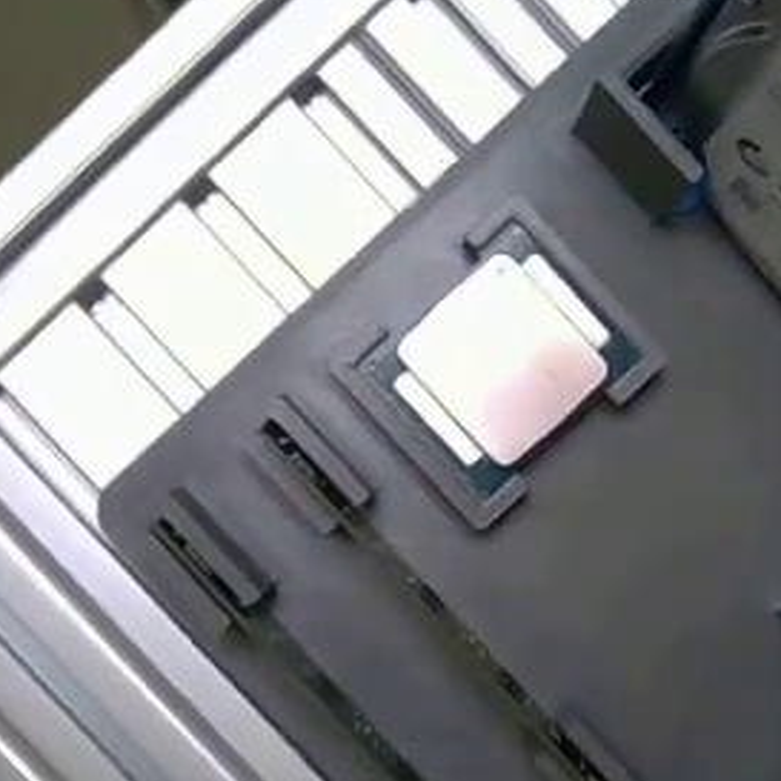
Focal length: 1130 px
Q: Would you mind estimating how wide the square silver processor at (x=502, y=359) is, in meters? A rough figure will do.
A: 0.05
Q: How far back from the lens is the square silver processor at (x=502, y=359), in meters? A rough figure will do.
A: 0.28
